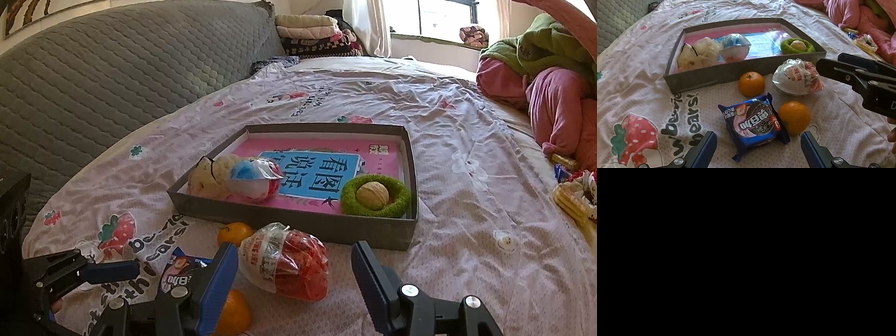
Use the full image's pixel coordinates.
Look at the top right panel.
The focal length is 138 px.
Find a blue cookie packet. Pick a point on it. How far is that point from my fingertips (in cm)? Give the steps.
Where the fingertips would meet: at (759, 132), depth: about 13.1 cm
Blue cookie packet: at (755, 124), depth: about 14.7 cm
Forward = object depth - fingertip depth = 14.7 - 13.1 = 1.6 cm
Right of the fingertips: about -0.5 cm
Down from the fingertips: about -0.5 cm
Distance = sqrt(forward^2 + right^2 + down^2) = sqrt(1.6^2 + (-0.5)^2 + (-0.5)^2) = 1.7 cm
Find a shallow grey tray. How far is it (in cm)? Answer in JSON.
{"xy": [717, 79], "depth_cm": 21.1}
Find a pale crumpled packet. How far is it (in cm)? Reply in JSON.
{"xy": [697, 55], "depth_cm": 20.7}
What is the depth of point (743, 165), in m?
0.135
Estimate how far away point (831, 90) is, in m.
0.214
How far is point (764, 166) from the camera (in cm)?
13.5
